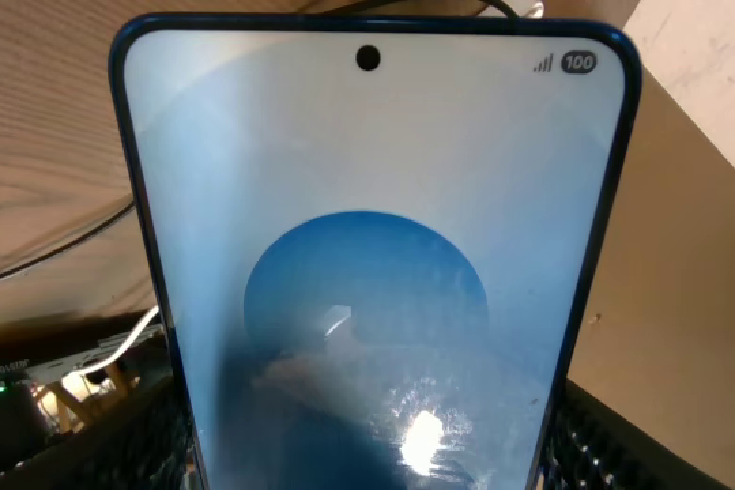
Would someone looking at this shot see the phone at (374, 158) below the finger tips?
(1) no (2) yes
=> (1) no
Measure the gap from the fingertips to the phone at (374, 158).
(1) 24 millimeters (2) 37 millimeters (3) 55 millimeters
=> (3) 55 millimeters
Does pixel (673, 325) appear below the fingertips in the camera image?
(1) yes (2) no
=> (2) no
